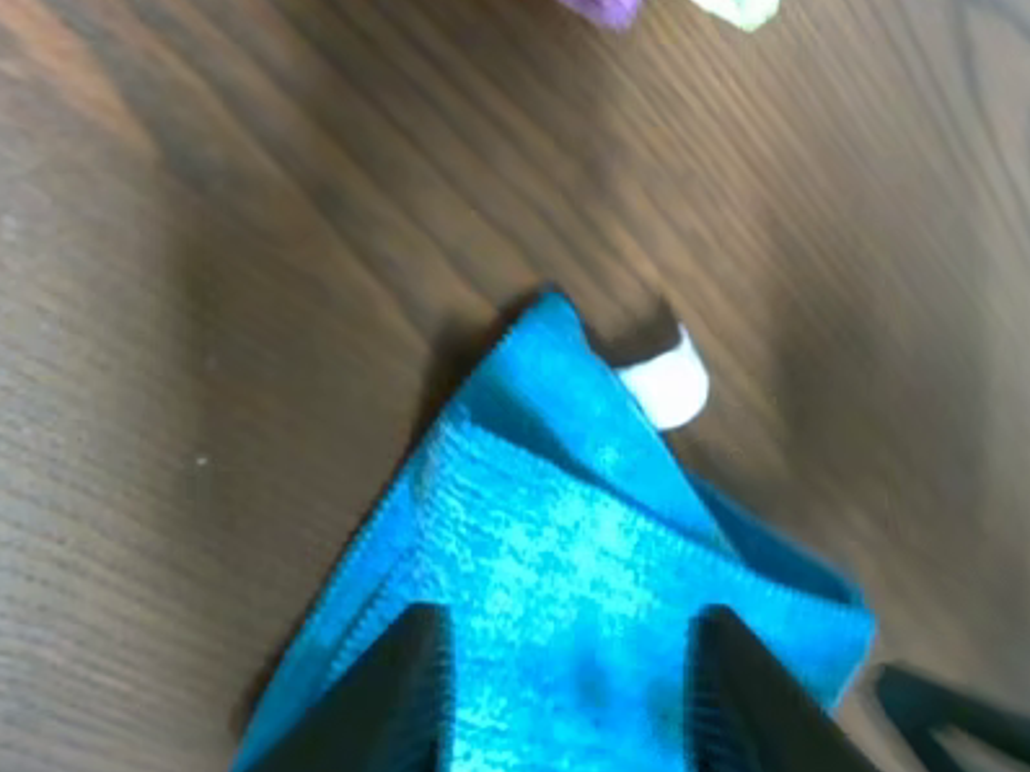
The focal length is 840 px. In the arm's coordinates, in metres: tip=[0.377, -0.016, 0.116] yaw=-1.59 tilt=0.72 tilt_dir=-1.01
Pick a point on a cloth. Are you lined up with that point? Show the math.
Cloth: at (544, 527)
Spot straight below the gripper: (234, 449)
Error right in the image ≈ 0.060 m
Error up in the image ≈ -0.019 m
Image right, in the arm's axes = (cos(yaw), sin(yaw)) = (cos(-1.59), sin(-1.59)) = (-0.019, -1.000)
Image up, in the arm's axes = (-sin(yaw), cos(yaw)) = (1.000, -0.019)
Move = error right × image right + error up × image up = 0.060 × (-0.019, -1.000) + (-0.019) × (1.000, -0.019) = (-0.020, -0.060) m
New position = tip + move = (0.377, -0.016) + (-0.020, -0.060) = (0.357, -0.076) m
Distance to move = √((-0.020)² + (-0.060)²) = 0.063 m
Lined up (within 0.02 m)? 0.063 ≥ 0.02, so no
